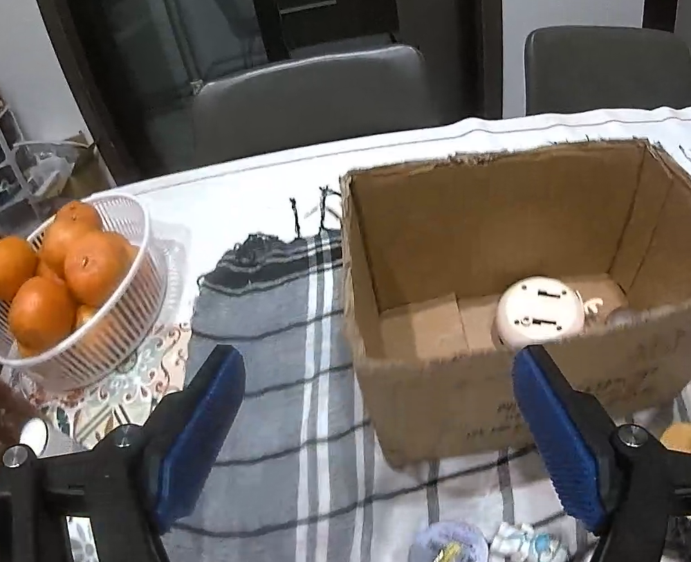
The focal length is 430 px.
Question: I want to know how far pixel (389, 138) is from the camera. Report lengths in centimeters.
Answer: 57.0

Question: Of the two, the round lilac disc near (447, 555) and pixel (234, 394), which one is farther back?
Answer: round lilac disc near (447, 555)

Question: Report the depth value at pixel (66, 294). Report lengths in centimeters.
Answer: 33.8

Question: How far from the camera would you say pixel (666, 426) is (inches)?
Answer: 9.7

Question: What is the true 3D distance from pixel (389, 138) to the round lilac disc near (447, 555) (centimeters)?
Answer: 51.0

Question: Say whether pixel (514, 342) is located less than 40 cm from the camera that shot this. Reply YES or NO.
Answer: YES

